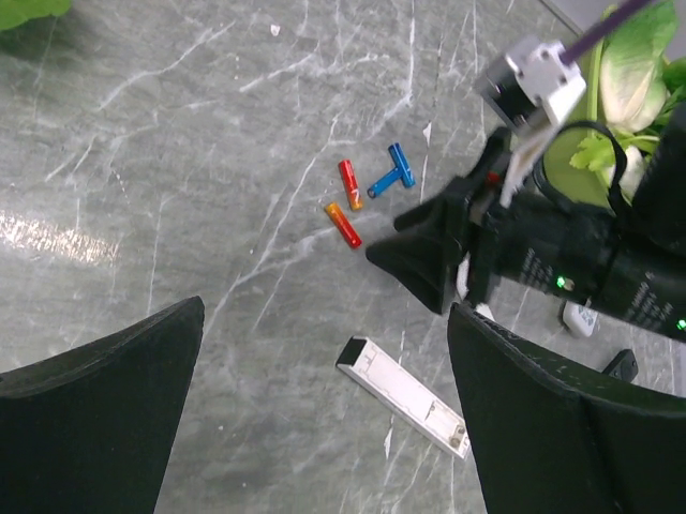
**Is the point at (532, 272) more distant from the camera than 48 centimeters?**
Nope.

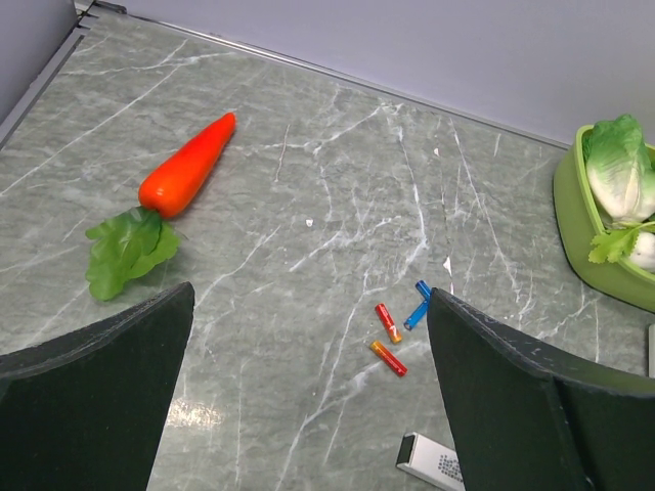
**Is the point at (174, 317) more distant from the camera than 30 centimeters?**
Nope.

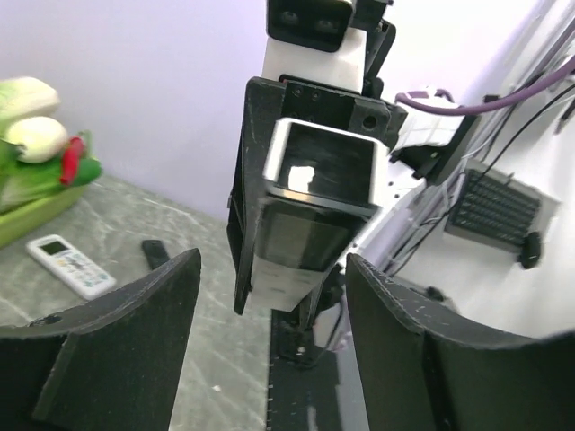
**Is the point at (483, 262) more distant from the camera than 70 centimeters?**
Yep.

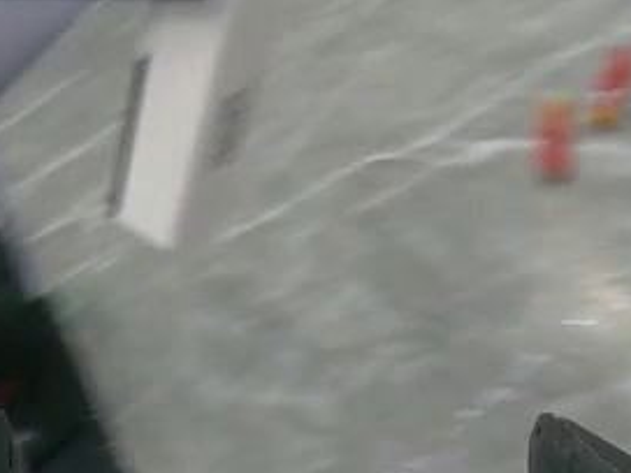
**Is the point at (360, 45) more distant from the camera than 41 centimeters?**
Yep.

